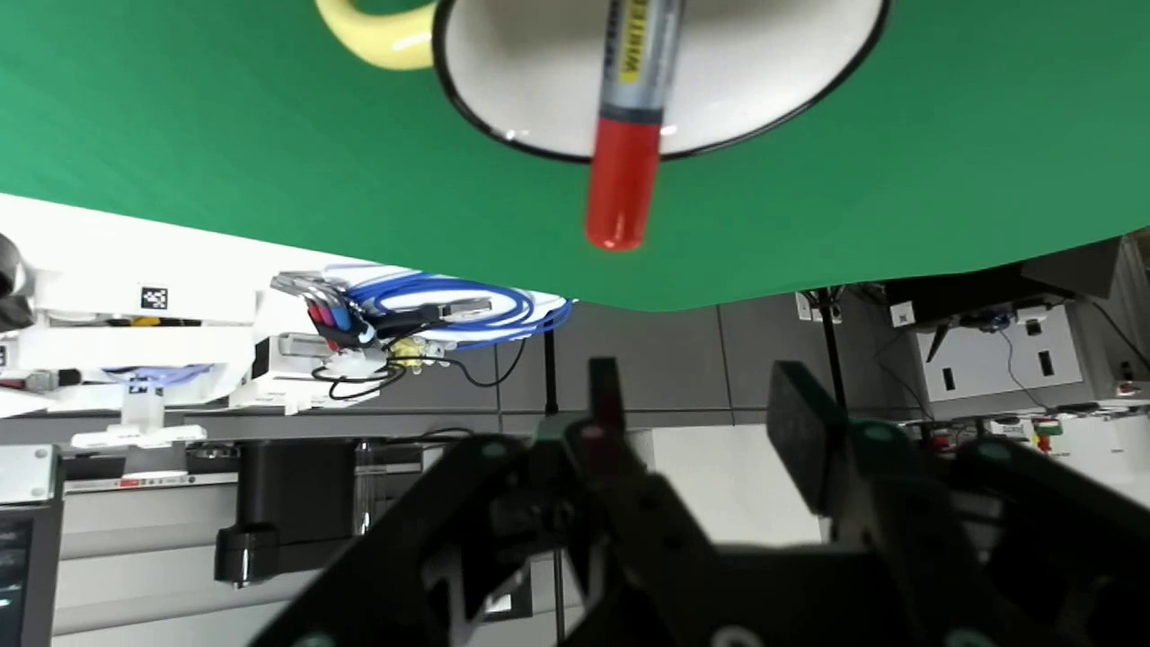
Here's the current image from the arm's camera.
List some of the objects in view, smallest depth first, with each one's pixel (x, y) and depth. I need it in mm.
1. blue cable: [372, 295]; 656 mm
2. white power supply box: [279, 375]; 829 mm
3. black monitor: [30, 535]; 1542 mm

